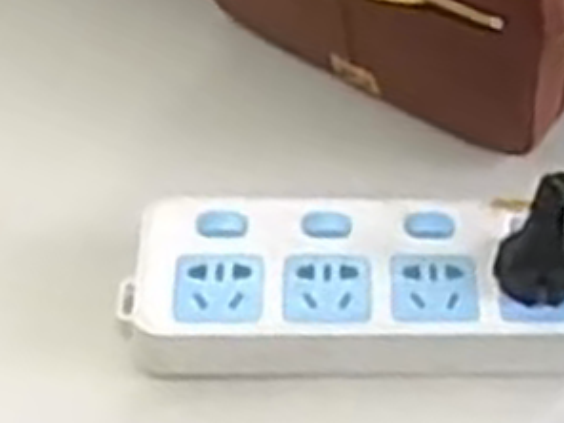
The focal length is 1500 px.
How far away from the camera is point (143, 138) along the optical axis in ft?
2.345

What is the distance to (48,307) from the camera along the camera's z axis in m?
0.615

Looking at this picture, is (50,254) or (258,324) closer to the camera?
(258,324)

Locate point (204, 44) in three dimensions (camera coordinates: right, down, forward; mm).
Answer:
(-38, -83, 754)

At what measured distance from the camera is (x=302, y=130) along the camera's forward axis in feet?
2.345

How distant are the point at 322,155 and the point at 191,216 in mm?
122

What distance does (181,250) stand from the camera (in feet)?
1.918

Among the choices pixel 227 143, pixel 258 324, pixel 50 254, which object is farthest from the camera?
pixel 227 143

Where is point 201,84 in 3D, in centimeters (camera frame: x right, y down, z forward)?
(-3.9, -6.2, 73.7)

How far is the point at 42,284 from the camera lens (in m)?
0.624

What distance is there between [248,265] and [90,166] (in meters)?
0.144

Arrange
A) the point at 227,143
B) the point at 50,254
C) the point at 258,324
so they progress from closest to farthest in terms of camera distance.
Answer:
the point at 258,324 < the point at 50,254 < the point at 227,143

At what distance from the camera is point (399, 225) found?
59.6 centimetres

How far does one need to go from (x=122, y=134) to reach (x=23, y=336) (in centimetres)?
14.2

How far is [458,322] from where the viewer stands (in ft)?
1.848

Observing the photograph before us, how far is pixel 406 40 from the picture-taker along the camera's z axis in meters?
0.622

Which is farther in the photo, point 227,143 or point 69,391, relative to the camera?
point 227,143

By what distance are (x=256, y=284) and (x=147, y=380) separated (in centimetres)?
5.7

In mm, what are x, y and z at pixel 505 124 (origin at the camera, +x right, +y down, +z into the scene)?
(95, -37, 633)

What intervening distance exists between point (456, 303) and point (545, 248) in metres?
0.041

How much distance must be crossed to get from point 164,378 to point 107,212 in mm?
109

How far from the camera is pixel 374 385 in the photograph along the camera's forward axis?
57.2cm
